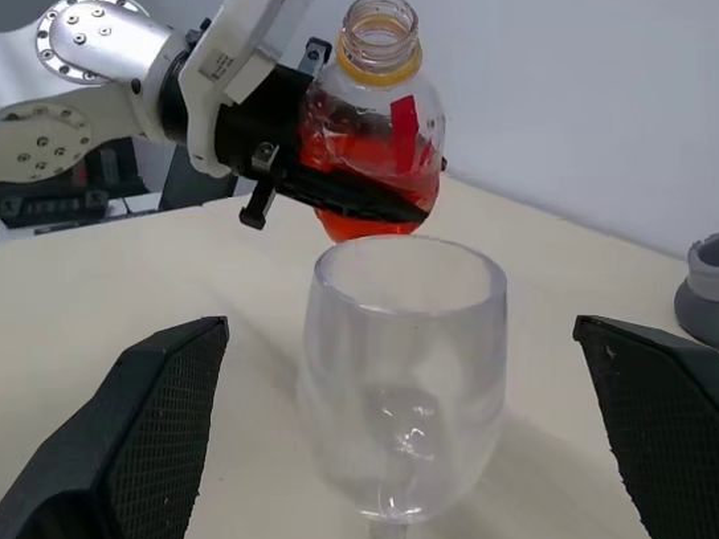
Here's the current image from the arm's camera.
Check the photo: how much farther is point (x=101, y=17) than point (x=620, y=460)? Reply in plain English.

Point (x=101, y=17) is more remote from the camera than point (x=620, y=460) by 15.6 cm.

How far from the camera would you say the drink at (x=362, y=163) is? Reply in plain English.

The image puts the drink at (x=362, y=163) at a depth of 22.5 cm.

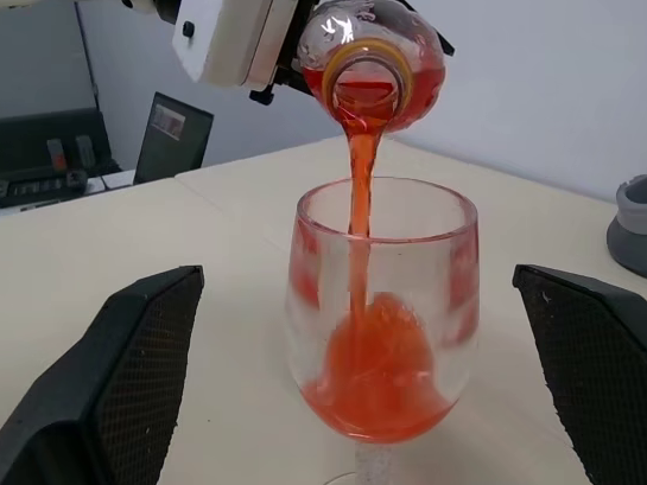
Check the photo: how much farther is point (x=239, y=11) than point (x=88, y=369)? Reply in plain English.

Point (x=239, y=11) is more remote from the camera than point (x=88, y=369) by 9.1 cm.

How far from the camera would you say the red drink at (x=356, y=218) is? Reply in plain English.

The image puts the red drink at (x=356, y=218) at a depth of 17.4 cm.

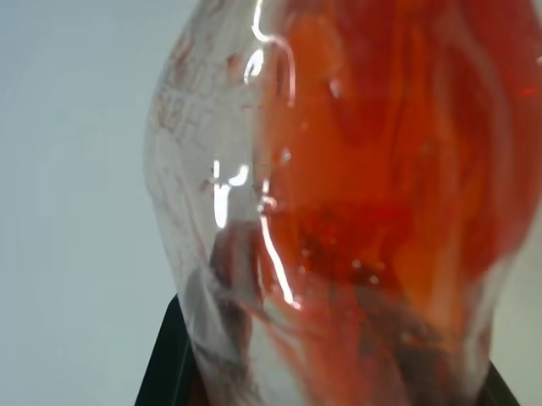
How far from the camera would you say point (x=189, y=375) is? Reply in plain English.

The image puts point (x=189, y=375) at a depth of 6.4 cm.

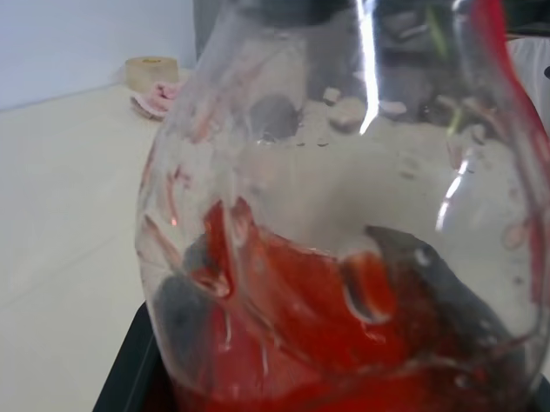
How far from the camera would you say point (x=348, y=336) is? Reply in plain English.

The image puts point (x=348, y=336) at a depth of 9.0 cm.

